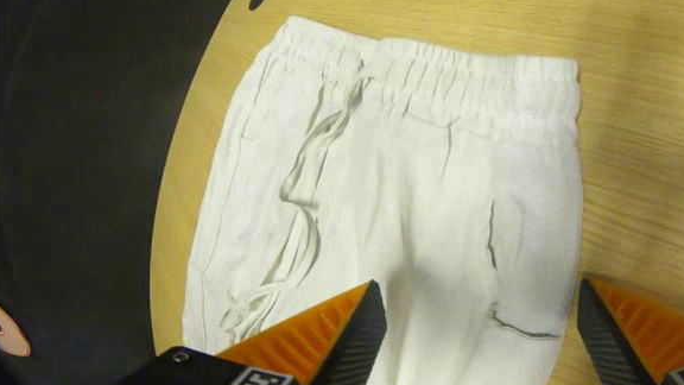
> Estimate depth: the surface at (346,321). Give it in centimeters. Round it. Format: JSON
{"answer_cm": 13}
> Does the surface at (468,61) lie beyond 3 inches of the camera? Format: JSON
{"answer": true}
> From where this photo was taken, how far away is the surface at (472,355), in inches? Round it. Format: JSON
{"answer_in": 6}
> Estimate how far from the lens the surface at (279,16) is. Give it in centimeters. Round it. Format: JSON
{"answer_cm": 41}
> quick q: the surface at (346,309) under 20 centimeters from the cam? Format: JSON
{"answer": true}
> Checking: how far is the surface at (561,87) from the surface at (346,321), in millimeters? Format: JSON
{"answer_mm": 145}
